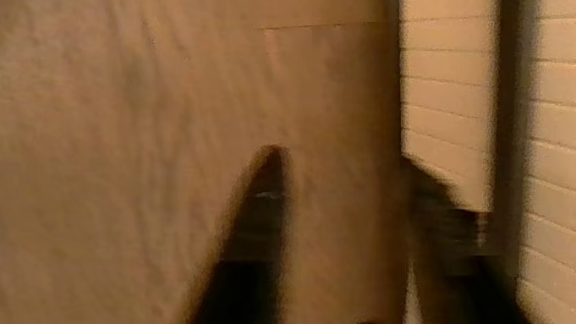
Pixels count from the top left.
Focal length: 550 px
Check which of the surface at (x=342, y=83) and the surface at (x=453, y=83) is farther from the camera. -> surface at (x=342, y=83)
Please estimate how far the surface at (x=342, y=83) lies from the surface at (x=142, y=70). Answer in inches. -> 7.7
I'd like the distance from the camera to the surface at (x=188, y=171). Answer in inches. -> 21.0
